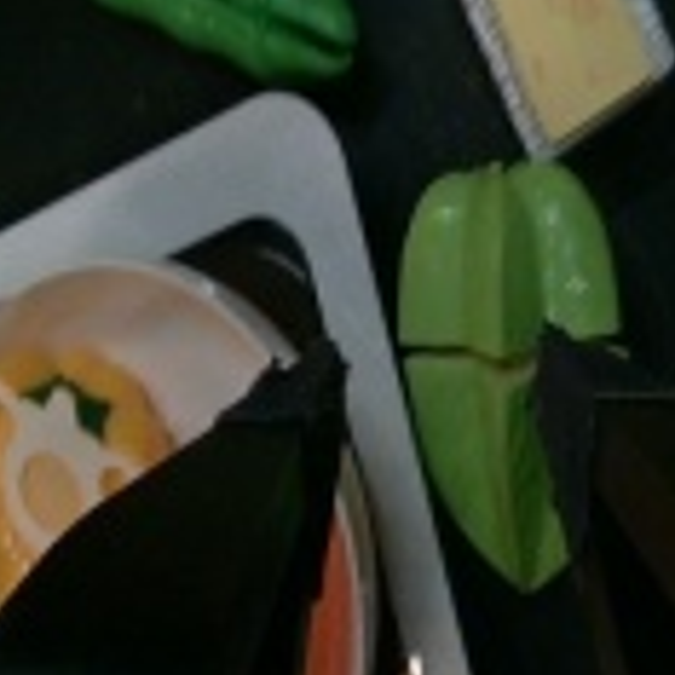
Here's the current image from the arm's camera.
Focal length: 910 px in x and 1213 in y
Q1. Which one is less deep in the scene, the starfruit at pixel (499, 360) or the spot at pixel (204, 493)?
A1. The spot at pixel (204, 493)

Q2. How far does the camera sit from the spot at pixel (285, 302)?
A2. About 8.7 inches

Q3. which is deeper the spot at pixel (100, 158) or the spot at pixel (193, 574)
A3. The spot at pixel (100, 158)

